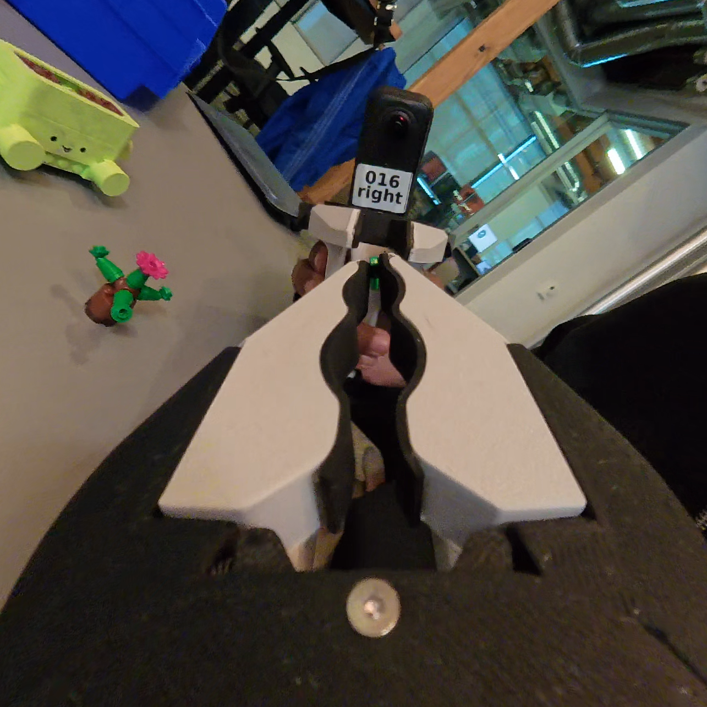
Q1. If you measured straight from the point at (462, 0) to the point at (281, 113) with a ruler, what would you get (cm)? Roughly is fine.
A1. 407

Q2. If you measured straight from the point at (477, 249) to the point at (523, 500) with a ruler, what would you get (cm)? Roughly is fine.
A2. 469

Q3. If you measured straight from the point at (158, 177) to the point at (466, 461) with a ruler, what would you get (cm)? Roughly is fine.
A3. 34

